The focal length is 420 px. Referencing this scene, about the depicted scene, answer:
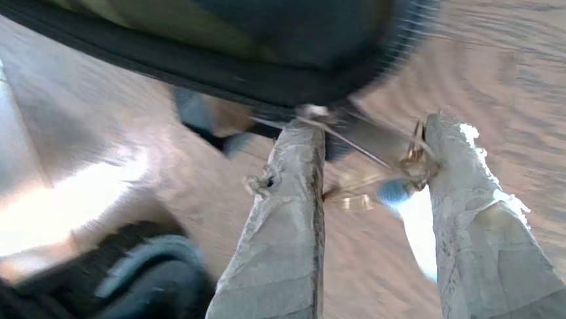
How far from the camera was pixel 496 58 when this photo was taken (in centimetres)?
21.1

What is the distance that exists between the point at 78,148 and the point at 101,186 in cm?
6.3

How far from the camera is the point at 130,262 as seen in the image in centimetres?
49.1

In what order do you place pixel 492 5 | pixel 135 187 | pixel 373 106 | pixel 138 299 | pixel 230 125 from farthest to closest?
pixel 135 187
pixel 138 299
pixel 230 125
pixel 373 106
pixel 492 5

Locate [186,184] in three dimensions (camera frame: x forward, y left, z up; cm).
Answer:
(48.4, 10.5, -2.7)

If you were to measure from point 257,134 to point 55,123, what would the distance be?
41.6 cm

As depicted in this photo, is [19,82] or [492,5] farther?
[19,82]

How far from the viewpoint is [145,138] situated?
49.6 cm

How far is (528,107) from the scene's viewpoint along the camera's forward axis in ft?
0.687

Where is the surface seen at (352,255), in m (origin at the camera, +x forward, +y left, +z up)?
(0.354, -0.060, -0.082)

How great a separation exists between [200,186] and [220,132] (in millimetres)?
96

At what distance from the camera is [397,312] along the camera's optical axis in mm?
351

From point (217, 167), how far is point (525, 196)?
0.284m

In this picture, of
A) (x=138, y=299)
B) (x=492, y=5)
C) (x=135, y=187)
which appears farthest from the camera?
(x=135, y=187)

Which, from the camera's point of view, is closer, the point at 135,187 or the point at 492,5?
the point at 492,5

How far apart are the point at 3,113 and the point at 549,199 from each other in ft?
2.733

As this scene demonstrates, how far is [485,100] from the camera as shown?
0.224 meters

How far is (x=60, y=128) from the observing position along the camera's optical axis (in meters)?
0.645

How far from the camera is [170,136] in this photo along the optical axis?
460 millimetres

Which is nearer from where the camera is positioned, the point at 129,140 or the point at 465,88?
the point at 465,88

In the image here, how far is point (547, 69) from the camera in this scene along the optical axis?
0.196 meters

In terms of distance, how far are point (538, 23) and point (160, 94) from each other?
0.345 metres

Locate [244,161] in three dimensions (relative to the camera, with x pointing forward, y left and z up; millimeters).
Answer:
(395, 34, -2)
